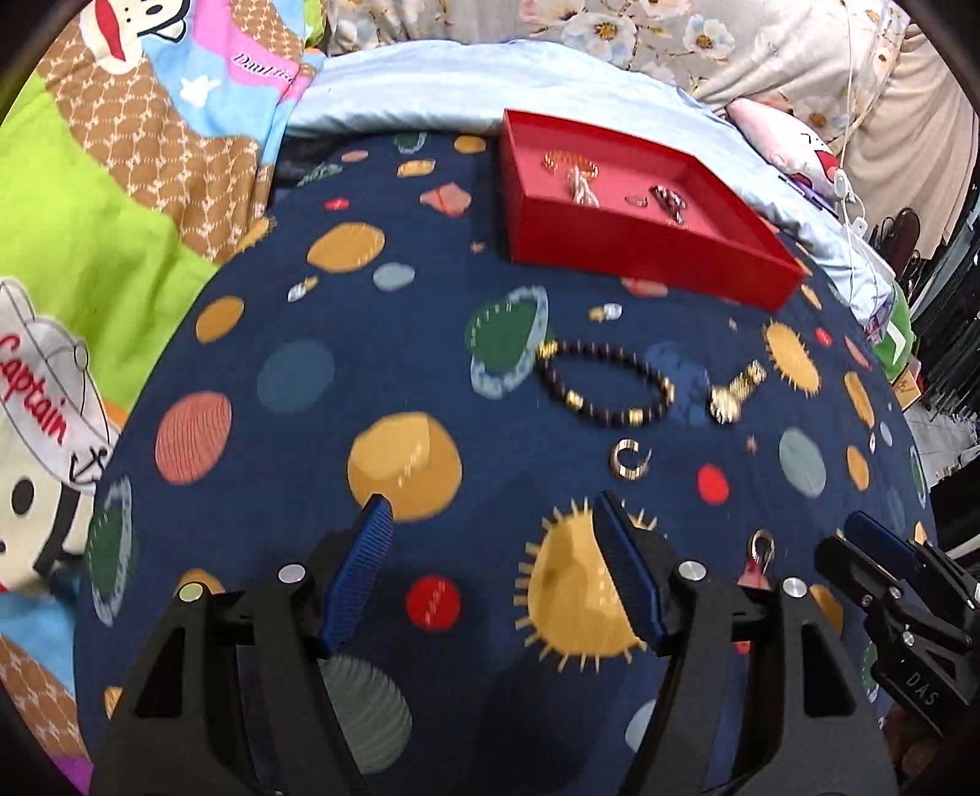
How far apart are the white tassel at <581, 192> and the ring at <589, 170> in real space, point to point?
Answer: 8.6 cm
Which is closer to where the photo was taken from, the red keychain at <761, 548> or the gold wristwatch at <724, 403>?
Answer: The red keychain
